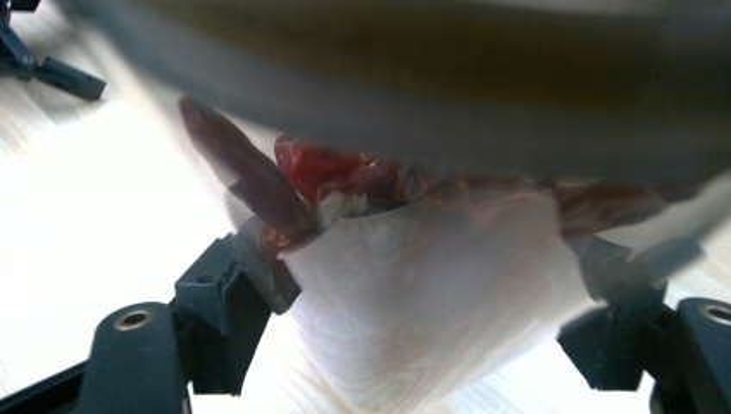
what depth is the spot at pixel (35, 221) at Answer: 25.2 cm
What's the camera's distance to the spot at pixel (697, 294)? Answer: 23.2 cm
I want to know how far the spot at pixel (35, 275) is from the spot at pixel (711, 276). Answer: 42.7 cm
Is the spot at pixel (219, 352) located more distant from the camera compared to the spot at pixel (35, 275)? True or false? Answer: false
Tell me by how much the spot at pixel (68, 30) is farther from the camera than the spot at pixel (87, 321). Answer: 13.9 cm
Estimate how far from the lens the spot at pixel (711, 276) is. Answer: 23.8 cm
